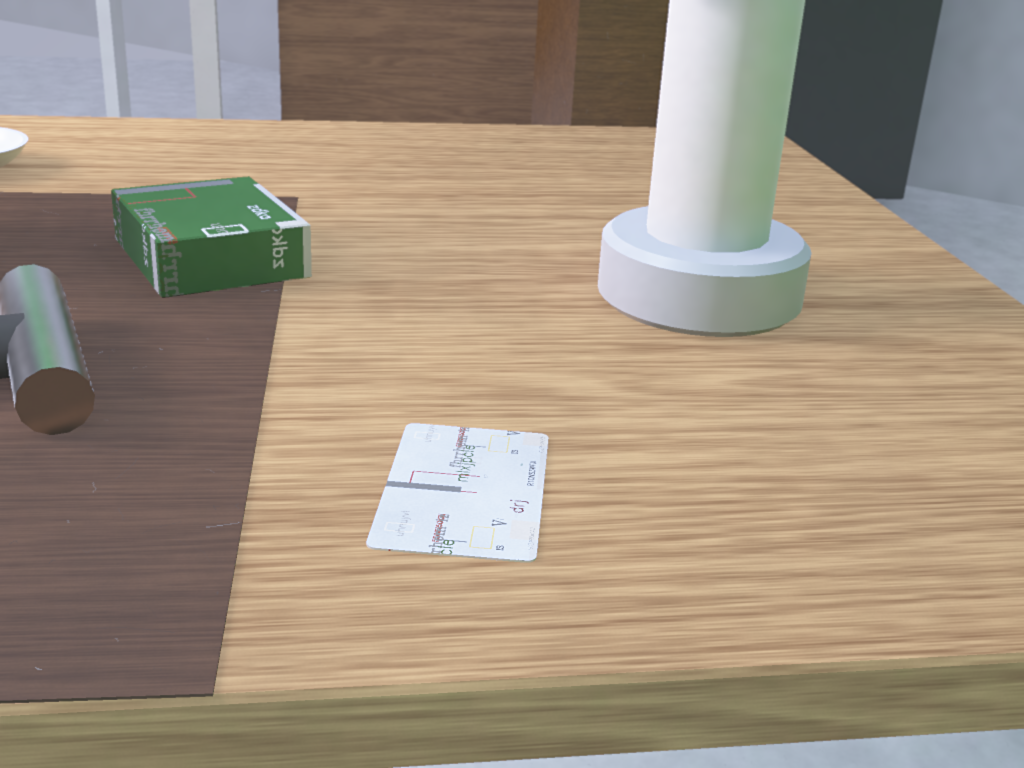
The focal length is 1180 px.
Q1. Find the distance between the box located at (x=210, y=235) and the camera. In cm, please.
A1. 54.8

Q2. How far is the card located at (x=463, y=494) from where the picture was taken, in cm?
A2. 40.3

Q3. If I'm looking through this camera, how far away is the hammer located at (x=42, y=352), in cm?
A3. 42.6

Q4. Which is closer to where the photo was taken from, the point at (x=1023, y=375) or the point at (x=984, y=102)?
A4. point at (x=1023, y=375)

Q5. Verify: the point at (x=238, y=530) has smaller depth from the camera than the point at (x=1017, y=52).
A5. Yes

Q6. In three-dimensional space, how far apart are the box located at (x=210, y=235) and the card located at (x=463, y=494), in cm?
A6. 21.8

